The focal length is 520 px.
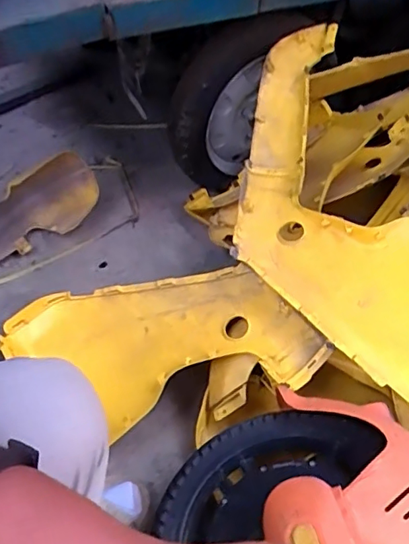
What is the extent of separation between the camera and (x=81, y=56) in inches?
57.74

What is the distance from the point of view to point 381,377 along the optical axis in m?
0.75

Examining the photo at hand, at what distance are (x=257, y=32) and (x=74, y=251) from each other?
625 millimetres

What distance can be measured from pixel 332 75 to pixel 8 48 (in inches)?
26.45

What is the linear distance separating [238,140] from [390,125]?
1.250ft

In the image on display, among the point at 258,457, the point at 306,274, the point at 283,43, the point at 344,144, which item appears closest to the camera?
the point at 258,457

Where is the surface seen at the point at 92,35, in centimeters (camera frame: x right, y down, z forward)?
(-17.9, -37.8, 86.2)

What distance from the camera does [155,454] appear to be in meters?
0.90

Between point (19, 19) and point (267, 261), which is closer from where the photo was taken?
point (19, 19)

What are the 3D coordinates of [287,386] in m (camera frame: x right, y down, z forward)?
(0.127, 0.177, 0.778)

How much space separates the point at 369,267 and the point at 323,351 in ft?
0.54

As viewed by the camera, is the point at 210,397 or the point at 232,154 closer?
the point at 210,397

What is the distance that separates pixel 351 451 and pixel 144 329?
1.389 ft

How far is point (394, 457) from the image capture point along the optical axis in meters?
0.61

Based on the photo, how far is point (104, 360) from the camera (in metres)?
0.93

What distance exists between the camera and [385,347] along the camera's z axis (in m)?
0.79

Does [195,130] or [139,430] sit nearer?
[139,430]

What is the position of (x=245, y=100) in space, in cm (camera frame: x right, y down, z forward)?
(10.3, -42.2, 130.0)

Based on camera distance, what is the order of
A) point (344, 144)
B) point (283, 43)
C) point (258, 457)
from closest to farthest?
point (258, 457) < point (283, 43) < point (344, 144)

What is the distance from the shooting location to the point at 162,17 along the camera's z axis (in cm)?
90.8

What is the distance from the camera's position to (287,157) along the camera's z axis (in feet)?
3.30

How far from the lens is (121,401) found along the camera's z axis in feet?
2.81

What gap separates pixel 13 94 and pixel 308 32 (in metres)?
0.90
